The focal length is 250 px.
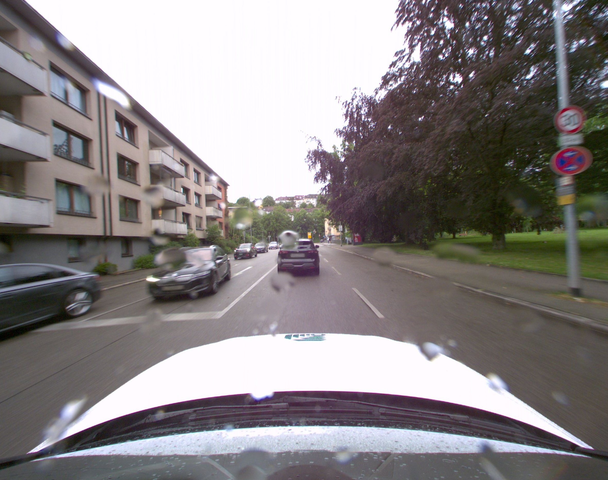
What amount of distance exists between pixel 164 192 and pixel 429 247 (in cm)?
2276

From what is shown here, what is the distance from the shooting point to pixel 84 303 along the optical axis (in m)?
6.18

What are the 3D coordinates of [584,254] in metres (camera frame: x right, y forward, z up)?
(12.42, 11.20, -0.65)

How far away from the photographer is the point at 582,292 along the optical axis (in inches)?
225

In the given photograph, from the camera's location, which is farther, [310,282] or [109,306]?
[310,282]

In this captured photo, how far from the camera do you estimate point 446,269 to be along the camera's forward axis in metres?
10.5

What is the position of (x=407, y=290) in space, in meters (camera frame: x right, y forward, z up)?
(3.03, 7.40, -1.46)

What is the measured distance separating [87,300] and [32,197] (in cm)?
702

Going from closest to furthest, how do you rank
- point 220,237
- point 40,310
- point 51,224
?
point 40,310 → point 51,224 → point 220,237

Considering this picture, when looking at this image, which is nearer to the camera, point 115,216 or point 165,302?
point 165,302

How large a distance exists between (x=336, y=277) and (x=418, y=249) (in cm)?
1331

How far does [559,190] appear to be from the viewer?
11.5 meters

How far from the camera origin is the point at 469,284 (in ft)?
24.7

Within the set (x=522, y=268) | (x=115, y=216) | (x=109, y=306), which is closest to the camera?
(x=109, y=306)

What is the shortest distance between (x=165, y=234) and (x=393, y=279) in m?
19.9

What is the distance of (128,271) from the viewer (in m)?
16.1

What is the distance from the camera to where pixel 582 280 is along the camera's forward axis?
6824 mm

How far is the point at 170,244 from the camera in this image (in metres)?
20.7

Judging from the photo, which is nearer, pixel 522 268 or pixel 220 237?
pixel 522 268

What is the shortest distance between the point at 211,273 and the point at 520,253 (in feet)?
48.8

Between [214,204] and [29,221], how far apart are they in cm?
2559

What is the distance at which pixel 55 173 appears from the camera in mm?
11771

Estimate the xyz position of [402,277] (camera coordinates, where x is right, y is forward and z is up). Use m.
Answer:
(3.80, 9.74, -1.43)
